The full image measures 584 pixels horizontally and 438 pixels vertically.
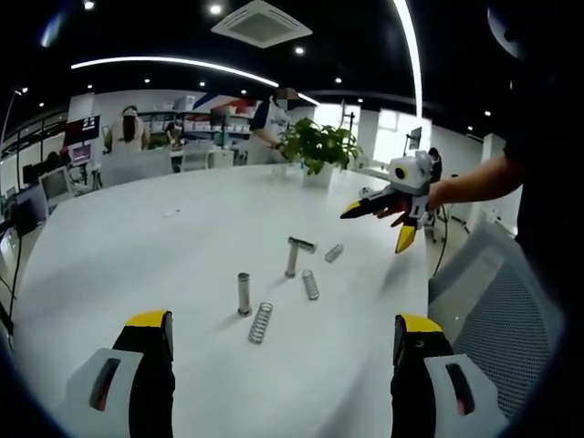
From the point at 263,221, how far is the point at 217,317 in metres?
0.292

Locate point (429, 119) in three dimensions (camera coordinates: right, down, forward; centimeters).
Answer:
(357.4, -271.1, 339.3)

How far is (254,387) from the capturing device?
125mm

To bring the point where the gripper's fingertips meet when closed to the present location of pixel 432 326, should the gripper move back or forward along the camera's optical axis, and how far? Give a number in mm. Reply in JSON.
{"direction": "back", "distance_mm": 40}

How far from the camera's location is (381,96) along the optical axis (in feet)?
11.739

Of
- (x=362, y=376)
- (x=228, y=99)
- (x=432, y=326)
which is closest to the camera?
(x=432, y=326)

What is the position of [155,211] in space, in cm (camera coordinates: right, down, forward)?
(-37.2, -4.2, 44.5)

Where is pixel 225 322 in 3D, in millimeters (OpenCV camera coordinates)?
(-71, 108, 190)

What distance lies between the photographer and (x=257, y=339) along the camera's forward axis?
0.171 metres

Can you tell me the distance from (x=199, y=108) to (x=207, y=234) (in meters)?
5.171

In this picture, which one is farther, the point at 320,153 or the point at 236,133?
the point at 236,133

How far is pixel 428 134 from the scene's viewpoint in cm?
357.5

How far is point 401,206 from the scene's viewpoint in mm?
344

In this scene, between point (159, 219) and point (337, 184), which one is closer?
point (159, 219)

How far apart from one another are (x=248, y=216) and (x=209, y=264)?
0.688 feet

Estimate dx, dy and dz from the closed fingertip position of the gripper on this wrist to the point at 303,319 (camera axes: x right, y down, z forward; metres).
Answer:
(0.013, 0.052, 0.093)

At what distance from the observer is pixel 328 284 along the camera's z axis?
0.274 meters

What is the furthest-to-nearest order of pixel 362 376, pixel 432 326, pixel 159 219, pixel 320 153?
pixel 320 153, pixel 159 219, pixel 362 376, pixel 432 326

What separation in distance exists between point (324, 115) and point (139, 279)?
6146 mm

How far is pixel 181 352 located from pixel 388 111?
5636 mm

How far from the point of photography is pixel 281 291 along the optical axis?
25.1 cm

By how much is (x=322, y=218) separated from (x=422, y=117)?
5.224 meters

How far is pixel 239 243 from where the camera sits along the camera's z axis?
1.158ft

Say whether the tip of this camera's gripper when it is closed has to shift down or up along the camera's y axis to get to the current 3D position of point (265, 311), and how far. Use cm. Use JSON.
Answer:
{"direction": "down", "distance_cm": 4.1}

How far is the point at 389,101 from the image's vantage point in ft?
12.740

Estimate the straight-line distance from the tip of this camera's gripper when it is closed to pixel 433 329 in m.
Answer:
0.087
